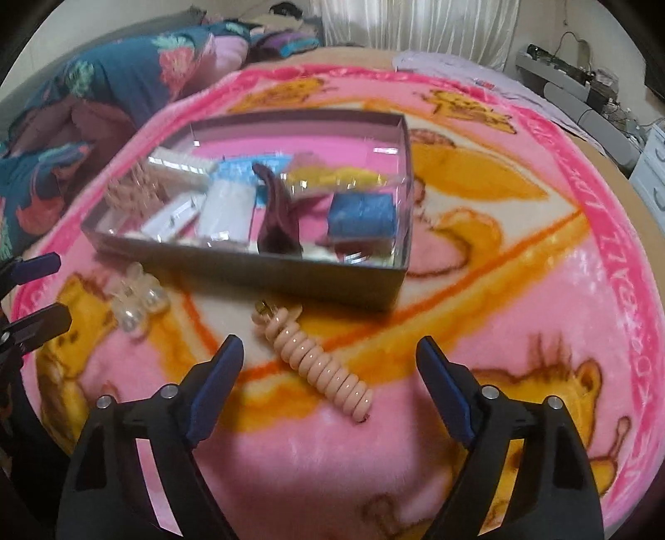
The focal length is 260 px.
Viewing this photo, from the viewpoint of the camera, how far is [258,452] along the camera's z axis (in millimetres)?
99

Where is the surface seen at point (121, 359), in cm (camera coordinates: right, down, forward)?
(-14.3, 6.0, 12.4)

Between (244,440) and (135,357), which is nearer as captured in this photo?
(244,440)

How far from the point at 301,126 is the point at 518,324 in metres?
0.305

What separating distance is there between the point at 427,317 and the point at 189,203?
0.702ft

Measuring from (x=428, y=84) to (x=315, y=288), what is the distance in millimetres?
598

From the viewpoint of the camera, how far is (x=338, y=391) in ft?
0.346

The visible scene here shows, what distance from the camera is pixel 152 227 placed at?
0.177 meters

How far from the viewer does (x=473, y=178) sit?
0.734ft

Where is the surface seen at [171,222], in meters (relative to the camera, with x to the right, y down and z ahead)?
(-0.135, -0.043, 0.184)

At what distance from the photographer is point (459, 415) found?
65 millimetres

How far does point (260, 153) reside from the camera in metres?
0.264

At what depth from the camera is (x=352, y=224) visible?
0.154 meters

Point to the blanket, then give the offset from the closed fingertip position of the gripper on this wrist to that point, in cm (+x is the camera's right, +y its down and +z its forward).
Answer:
(520,290), offset (13.5, -2.4, 1.6)

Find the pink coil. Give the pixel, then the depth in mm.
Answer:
(318, 359), 113 mm

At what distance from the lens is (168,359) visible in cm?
12.8

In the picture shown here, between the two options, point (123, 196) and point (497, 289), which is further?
point (123, 196)

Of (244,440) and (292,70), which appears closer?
(244,440)

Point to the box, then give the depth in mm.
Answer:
(291, 278), 135 mm

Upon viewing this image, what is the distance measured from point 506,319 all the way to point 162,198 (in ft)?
1.005
